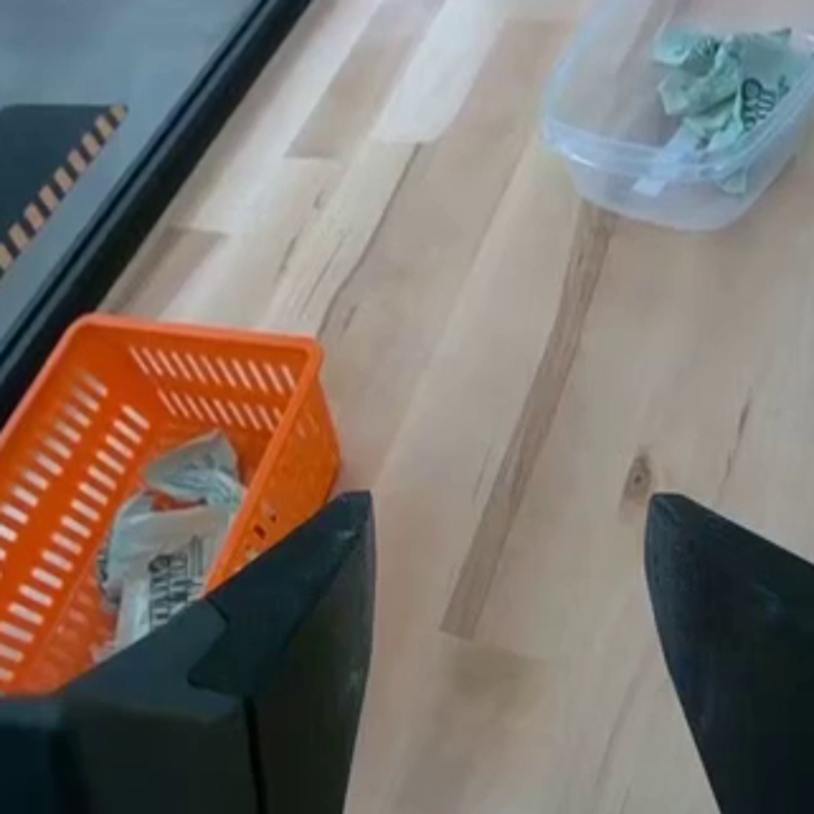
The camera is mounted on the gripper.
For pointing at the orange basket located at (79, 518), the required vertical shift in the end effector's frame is down.
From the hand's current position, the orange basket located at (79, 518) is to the left.
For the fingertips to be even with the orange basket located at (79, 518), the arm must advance 17.7cm.
